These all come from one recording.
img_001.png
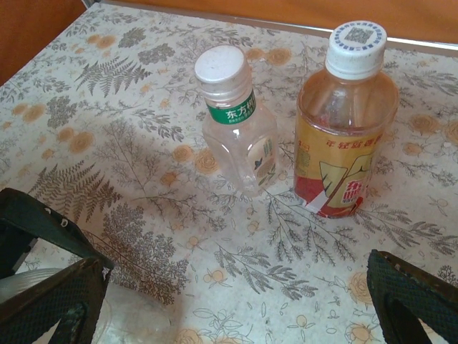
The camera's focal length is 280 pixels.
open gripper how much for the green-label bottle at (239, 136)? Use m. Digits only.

0.063

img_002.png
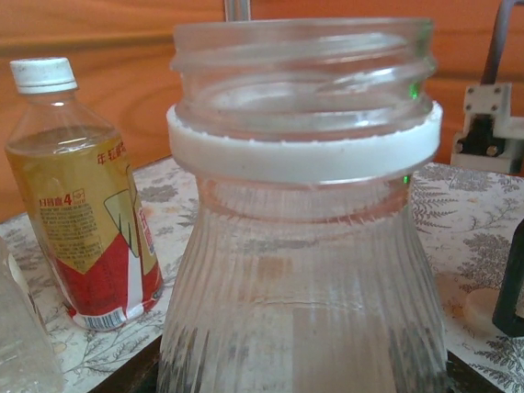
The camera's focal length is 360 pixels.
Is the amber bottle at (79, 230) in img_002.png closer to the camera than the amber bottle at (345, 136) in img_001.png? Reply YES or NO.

NO.

